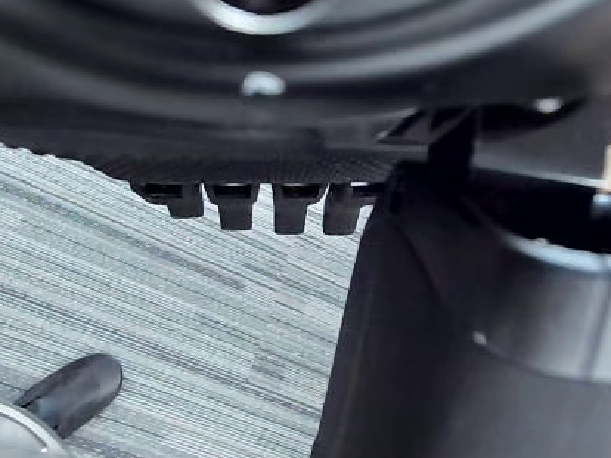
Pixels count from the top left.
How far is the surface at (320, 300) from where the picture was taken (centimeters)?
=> 64.8 centimeters.
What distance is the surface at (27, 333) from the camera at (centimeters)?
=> 48.2 centimeters.
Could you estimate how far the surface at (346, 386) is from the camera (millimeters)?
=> 64 millimeters.
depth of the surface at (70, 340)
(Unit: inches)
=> 19.6 inches.
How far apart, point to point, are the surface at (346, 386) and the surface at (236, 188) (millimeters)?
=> 67 millimeters.
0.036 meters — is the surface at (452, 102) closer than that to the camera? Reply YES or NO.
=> NO.
